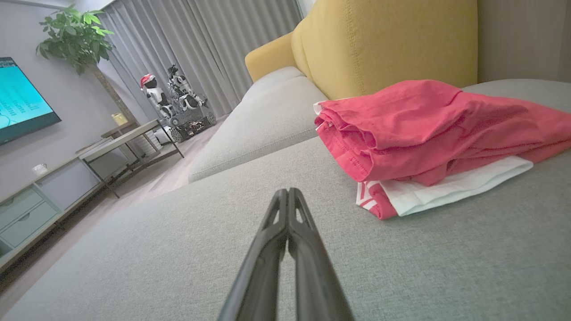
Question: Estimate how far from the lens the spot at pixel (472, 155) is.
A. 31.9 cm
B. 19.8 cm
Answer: B.

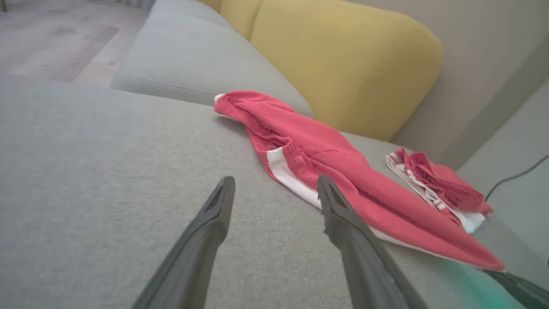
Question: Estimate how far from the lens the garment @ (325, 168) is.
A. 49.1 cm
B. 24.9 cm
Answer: B.

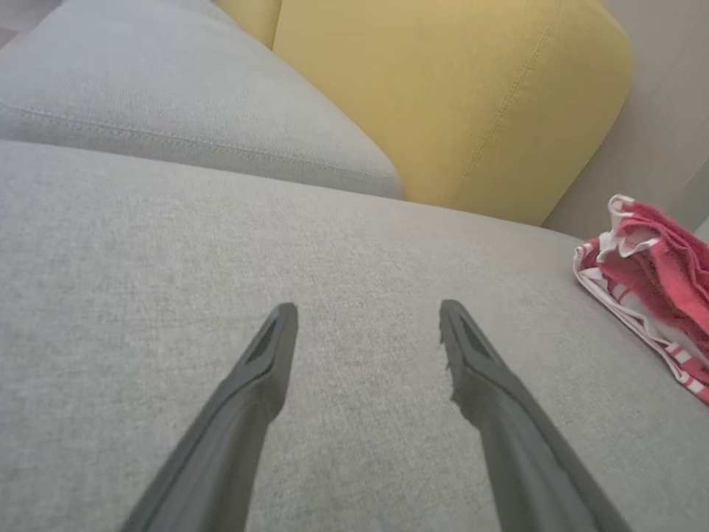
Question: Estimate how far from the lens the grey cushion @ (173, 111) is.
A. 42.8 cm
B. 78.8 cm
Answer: A.

